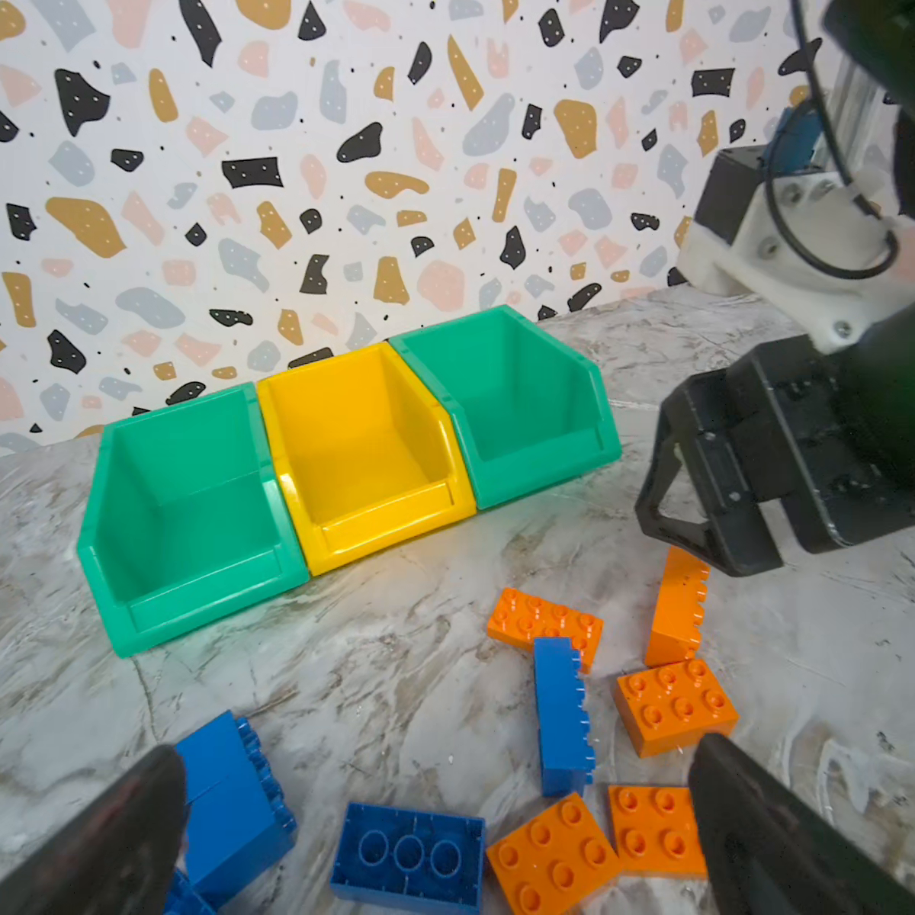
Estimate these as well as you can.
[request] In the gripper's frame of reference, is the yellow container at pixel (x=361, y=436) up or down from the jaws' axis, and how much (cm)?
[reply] Down 9.9 cm.
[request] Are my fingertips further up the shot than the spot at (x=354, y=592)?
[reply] No.
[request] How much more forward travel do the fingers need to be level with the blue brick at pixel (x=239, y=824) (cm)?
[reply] ~7.3 cm.
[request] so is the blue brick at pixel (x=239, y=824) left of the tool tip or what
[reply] Yes.
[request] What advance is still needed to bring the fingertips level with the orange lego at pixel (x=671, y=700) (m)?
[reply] ~0.118 m.
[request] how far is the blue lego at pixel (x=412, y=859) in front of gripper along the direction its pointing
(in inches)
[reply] ~2.6 in.
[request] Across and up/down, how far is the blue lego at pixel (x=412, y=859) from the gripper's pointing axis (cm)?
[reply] Left 1.1 cm, down 15.3 cm.
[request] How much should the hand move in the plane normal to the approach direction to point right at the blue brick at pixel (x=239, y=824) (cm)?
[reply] Left 8.6 cm, down 14.0 cm.
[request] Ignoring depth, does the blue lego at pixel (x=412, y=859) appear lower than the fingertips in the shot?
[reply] Yes.
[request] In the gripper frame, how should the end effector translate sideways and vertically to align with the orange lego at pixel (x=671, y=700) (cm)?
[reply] Right 11.7 cm, down 12.0 cm.
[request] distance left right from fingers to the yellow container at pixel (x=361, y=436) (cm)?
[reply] Left 7.0 cm.
